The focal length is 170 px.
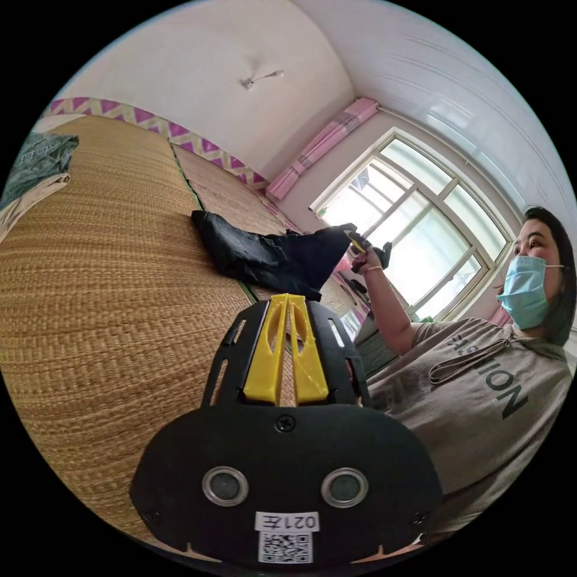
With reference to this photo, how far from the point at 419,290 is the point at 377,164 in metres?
1.71

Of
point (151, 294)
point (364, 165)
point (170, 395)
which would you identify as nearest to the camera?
point (170, 395)

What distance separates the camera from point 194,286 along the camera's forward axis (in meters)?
0.28

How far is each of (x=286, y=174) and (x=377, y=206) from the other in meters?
1.25

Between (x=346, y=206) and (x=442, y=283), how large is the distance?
58.55 inches

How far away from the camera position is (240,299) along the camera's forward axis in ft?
1.17

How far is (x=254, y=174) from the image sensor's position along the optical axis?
6.452 feet

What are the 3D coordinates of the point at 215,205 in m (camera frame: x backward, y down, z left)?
(-0.635, -0.374, 0.324)

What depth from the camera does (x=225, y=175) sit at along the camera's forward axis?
1.39 m

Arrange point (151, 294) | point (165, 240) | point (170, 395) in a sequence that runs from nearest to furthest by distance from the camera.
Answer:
point (170, 395)
point (151, 294)
point (165, 240)

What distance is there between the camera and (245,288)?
39.5cm

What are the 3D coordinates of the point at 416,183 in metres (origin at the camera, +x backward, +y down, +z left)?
(-1.466, -1.340, -1.537)

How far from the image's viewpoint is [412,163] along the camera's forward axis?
1.50 metres

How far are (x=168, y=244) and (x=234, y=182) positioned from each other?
1523mm

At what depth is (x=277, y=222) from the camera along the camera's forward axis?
1302 mm

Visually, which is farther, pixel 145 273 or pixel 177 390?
pixel 145 273

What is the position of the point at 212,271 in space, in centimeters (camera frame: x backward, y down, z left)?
(-34.3, -4.5, 16.9)

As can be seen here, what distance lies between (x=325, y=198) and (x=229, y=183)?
4.208 feet

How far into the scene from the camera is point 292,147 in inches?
73.27

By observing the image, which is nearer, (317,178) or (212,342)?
(212,342)

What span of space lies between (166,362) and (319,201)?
2301mm

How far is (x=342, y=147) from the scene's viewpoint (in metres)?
1.72

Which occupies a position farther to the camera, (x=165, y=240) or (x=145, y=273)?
(x=165, y=240)
